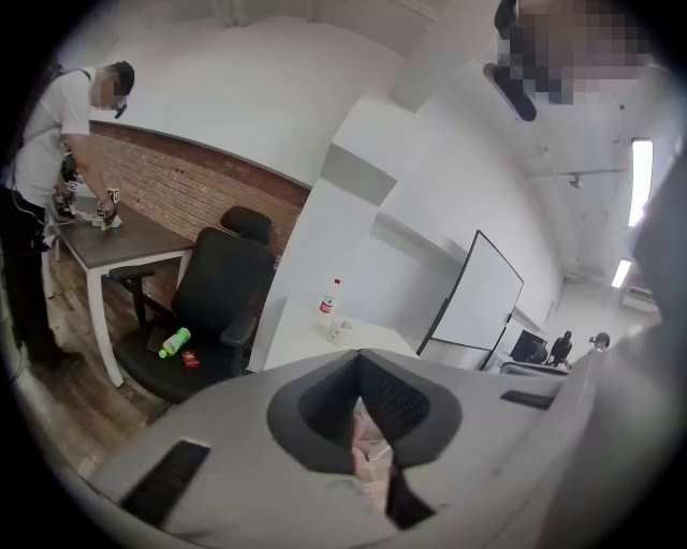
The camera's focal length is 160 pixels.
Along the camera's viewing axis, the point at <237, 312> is 793 millimeters out.
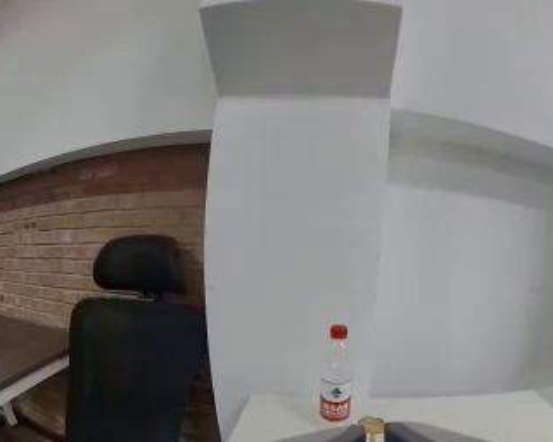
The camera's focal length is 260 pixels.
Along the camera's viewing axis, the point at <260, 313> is 556 millimeters out.
